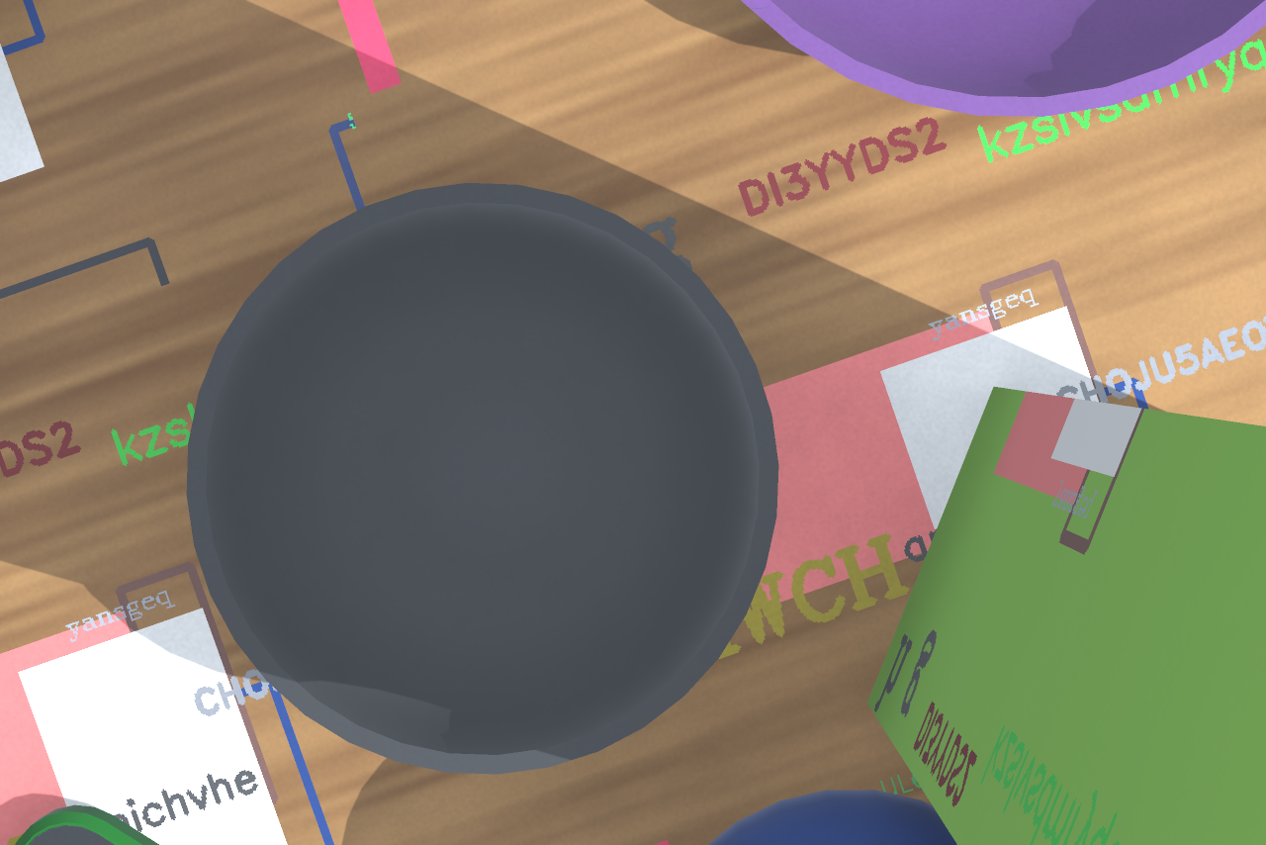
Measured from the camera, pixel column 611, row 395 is 37.1cm away.
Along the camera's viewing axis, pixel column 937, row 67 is 35.2cm out.
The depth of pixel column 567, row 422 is 37.1cm.
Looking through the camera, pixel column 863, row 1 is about 36.0cm away.
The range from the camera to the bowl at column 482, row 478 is 37.1cm.
